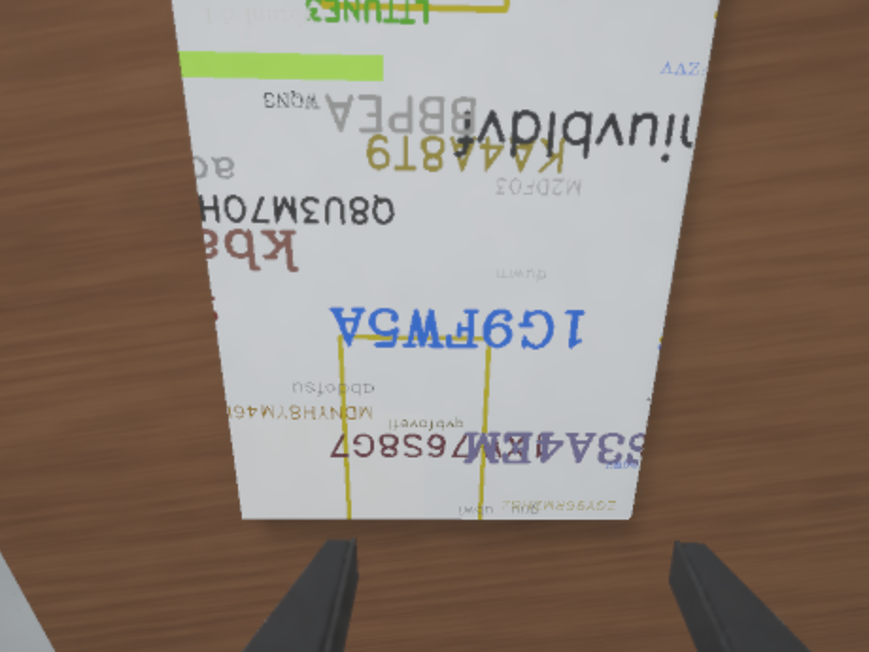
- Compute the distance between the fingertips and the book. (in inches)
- Around 4.3 inches
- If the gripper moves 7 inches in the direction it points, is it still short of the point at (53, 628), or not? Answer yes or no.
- No
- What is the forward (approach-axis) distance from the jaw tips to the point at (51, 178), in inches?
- Around 4.2 inches
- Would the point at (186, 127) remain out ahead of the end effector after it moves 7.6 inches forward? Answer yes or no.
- No
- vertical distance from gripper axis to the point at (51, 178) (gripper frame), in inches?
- 2.1 inches up
